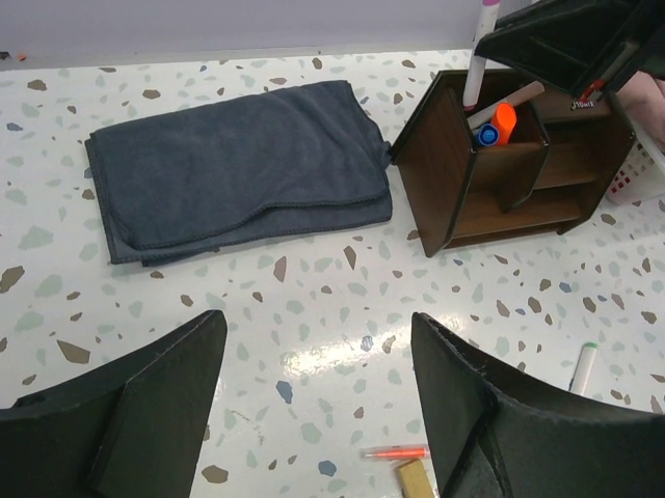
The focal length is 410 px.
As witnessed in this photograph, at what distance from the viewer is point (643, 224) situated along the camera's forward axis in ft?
1.712

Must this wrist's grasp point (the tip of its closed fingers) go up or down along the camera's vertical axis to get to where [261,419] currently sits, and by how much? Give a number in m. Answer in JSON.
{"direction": "down", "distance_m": 0.121}

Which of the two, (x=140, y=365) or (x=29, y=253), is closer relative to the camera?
(x=140, y=365)

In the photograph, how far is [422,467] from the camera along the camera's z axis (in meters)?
0.348

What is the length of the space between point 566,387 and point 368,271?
237 mm

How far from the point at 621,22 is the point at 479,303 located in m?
0.270

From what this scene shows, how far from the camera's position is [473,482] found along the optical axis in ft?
0.275

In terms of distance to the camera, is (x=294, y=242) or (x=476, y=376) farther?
(x=294, y=242)

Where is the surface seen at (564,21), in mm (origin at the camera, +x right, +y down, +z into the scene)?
(155, -159, 275)

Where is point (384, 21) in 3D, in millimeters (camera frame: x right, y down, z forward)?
(63, -319, 554)

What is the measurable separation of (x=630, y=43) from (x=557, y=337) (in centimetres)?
28.9

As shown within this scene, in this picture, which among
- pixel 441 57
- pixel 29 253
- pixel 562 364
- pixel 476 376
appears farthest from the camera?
pixel 441 57

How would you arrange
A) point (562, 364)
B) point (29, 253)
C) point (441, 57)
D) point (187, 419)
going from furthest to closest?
point (441, 57) > point (562, 364) > point (29, 253) > point (187, 419)

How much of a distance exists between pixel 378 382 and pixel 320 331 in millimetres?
73

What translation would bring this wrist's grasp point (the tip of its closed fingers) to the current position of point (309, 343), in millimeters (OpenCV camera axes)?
(-20, 62, 235)

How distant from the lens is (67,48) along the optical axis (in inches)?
18.61

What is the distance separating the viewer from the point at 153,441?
3.46 inches

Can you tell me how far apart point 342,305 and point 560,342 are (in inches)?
9.50

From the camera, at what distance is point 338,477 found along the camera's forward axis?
1.128 ft

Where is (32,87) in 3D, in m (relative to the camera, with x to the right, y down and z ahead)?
(-0.333, -0.179, 0.435)

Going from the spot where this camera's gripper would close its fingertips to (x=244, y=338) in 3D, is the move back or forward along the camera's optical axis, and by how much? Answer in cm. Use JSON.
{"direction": "forward", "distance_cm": 22.6}

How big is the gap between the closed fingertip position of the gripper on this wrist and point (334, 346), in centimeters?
24.7

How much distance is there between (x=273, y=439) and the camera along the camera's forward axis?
13.63 inches

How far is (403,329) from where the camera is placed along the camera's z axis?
40.6 cm

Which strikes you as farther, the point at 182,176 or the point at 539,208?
the point at 539,208

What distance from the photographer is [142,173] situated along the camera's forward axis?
0.406m

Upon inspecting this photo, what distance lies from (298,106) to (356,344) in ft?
0.914
